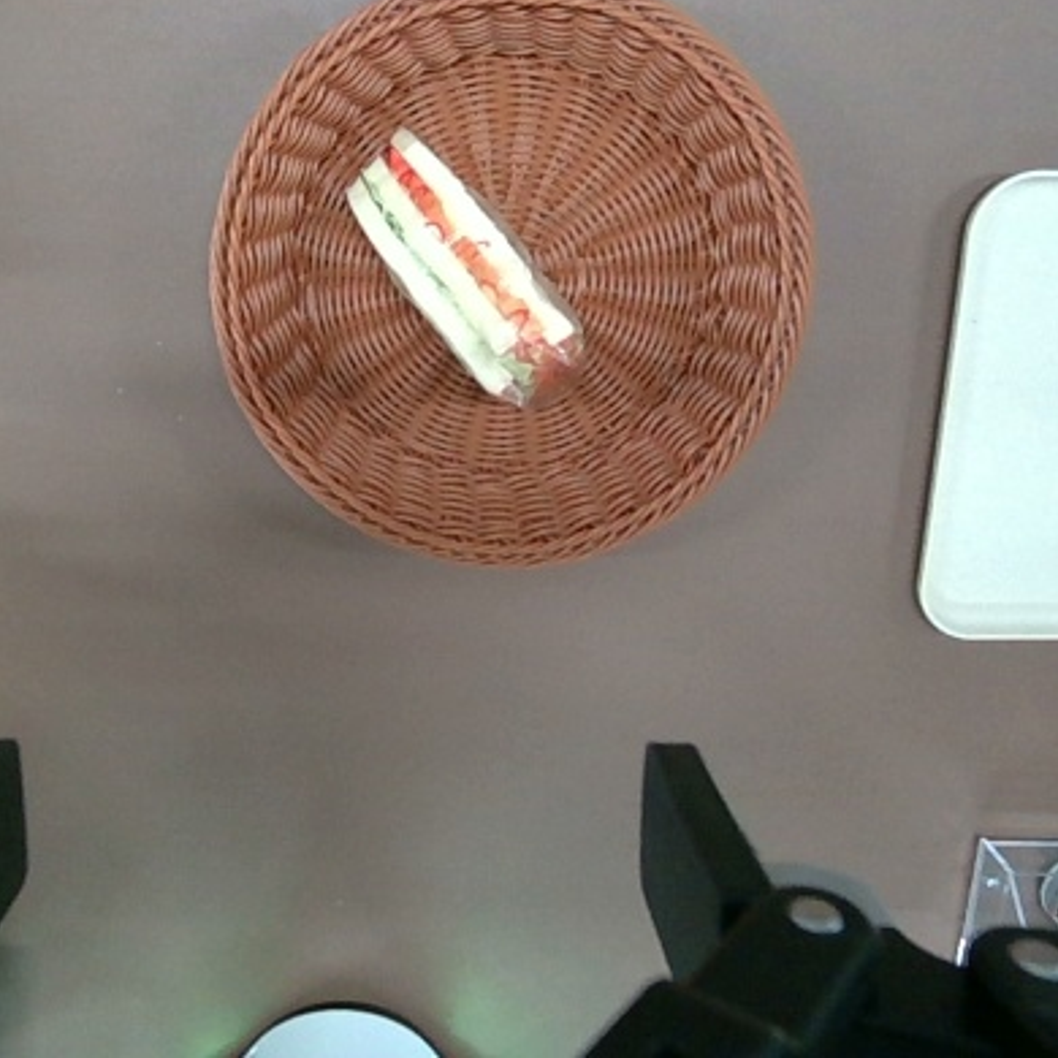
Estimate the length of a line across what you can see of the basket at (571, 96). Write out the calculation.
Actual size ≈ 29.1 cm
Opposite edges: (212, 264), (809, 264)
Apparent size = 809 - 212 = 597 px
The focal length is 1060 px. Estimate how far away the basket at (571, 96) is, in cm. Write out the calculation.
Distance from the camera = focal length × actual size / apparent size = 1060 × 29.1 / 597 = 51.7 cm
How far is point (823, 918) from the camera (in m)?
0.102
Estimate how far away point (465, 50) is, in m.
0.521
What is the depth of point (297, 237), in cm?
55.3
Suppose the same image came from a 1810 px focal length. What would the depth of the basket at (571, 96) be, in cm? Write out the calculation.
Distance from the camera = focal length × actual size / apparent size = 1810 × 29.1 / 597 = 88.2 cm
